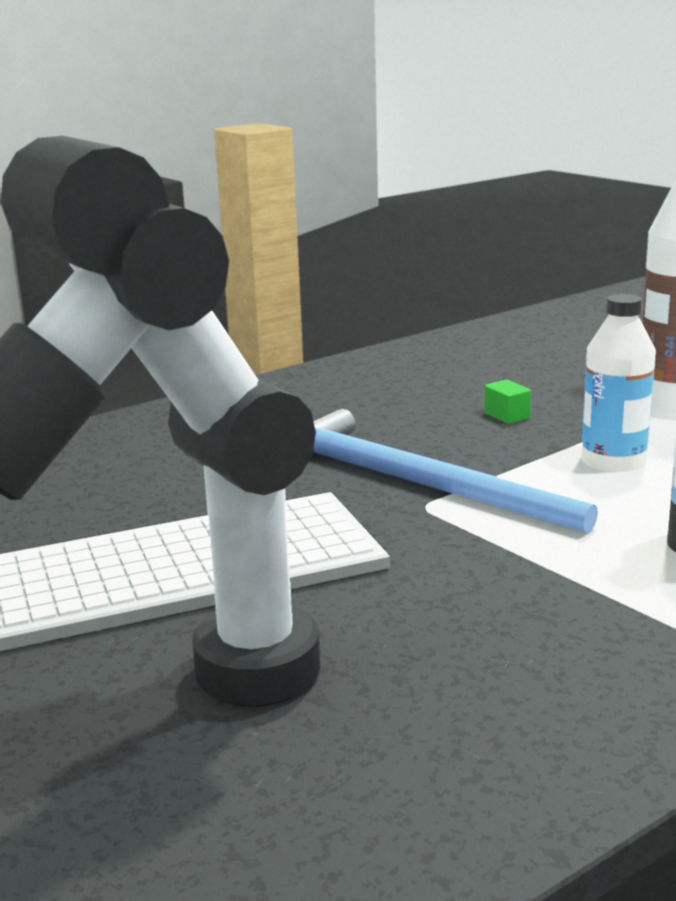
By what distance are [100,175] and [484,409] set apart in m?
0.706

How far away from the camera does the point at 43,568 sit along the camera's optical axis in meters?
0.889

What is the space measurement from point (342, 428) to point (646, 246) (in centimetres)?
423.3

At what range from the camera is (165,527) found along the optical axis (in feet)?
3.093

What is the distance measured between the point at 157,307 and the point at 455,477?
0.465m

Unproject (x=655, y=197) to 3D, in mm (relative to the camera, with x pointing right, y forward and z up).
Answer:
(1705, 6122, 1360)

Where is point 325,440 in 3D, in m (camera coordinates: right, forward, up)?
(-0.012, 1.096, 0.010)

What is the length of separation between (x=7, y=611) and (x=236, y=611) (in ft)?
0.662

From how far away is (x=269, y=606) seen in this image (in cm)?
72.6

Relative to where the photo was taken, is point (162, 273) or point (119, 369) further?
point (119, 369)

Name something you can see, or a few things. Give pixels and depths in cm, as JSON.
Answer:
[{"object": "block", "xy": [507, 401], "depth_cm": 117.1}]

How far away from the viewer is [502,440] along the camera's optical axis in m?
1.139

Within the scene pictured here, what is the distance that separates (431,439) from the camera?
1.148 meters

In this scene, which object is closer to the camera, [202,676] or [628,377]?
[202,676]

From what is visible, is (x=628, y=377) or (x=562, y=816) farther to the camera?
(x=628, y=377)

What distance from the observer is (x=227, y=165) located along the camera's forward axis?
10.850 ft

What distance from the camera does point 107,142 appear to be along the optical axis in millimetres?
4259

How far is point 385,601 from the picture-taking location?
2.799ft
